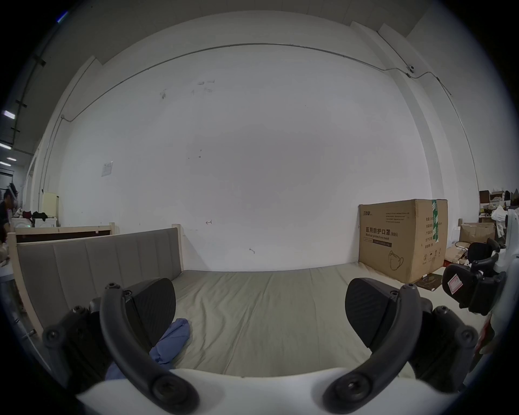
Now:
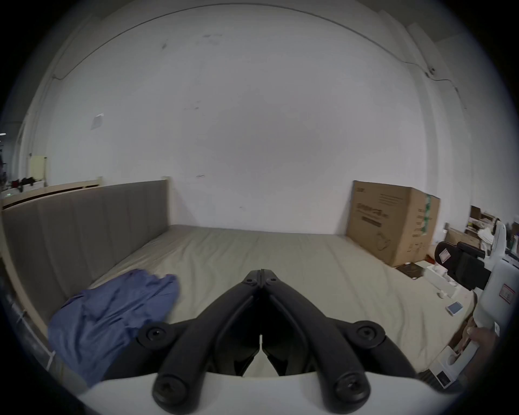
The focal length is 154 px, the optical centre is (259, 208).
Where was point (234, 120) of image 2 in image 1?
[233, 166]
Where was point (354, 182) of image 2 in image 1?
[360, 207]
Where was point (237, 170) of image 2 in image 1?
[242, 214]
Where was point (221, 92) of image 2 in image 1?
[218, 139]
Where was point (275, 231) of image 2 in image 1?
[287, 269]
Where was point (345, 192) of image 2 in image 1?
[352, 218]
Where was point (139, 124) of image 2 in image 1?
[146, 174]
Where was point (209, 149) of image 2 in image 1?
[213, 196]
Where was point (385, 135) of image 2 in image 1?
[381, 152]
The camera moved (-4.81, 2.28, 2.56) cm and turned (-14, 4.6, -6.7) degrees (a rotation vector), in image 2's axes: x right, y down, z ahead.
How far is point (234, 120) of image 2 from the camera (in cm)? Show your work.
Same point in image 1: (233, 166)
Lens distortion: too large to triangulate
Estimated depth ≈ 101.9 cm
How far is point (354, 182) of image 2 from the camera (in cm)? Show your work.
Same point in image 1: (360, 207)
Lens distortion: too large to triangulate
Estimated depth ≈ 118.2 cm
